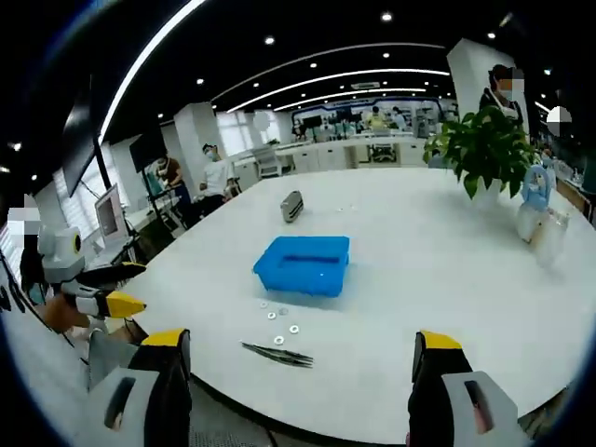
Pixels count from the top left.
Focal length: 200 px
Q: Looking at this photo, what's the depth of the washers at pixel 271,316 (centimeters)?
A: 30.5 cm
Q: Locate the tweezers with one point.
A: 277,352
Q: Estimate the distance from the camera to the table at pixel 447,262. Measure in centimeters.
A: 31.1 cm
